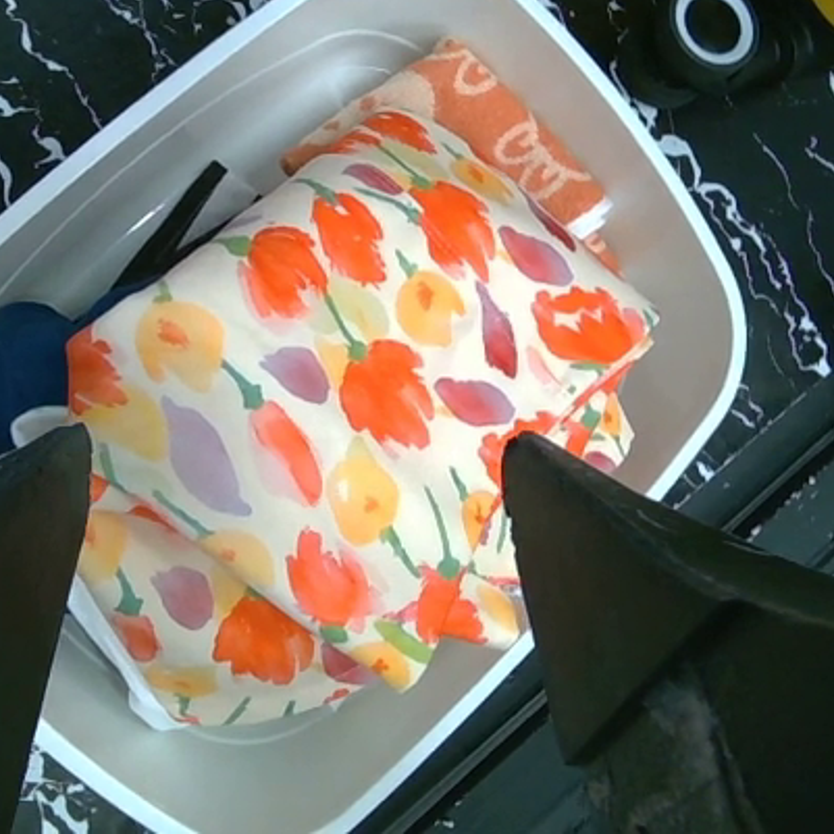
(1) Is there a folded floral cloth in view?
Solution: yep
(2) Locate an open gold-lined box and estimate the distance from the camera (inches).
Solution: I can't answer that: there isn't an open gold-lined box in the photo.
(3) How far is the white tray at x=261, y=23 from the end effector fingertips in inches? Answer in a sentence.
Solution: The white tray at x=261, y=23 lies roughly 9.1 in from the fingertips.
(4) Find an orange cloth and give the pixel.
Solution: x=510, y=125
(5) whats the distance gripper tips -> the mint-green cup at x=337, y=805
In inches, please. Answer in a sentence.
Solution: No mint-green cup in view, so I can't say.
